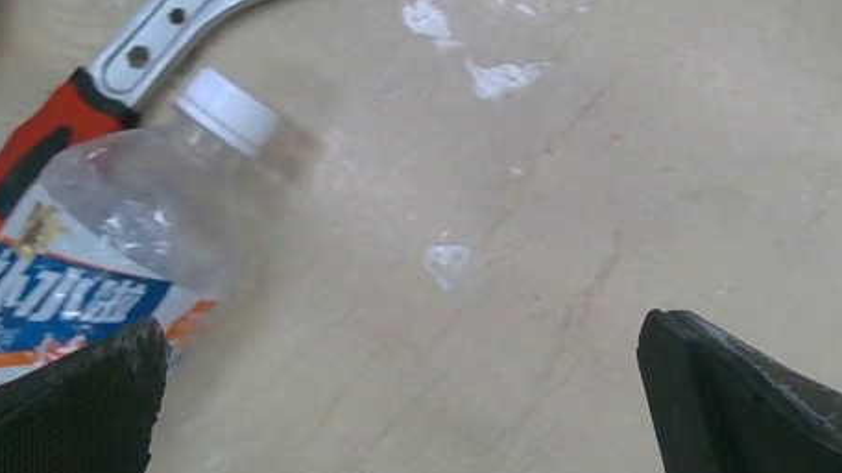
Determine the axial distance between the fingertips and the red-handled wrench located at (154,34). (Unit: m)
0.157 m.
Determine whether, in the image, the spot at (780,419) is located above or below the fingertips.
Below.
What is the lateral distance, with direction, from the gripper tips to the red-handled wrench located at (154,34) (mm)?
Left by 104 mm.
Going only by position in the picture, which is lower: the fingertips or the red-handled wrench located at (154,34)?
The fingertips.
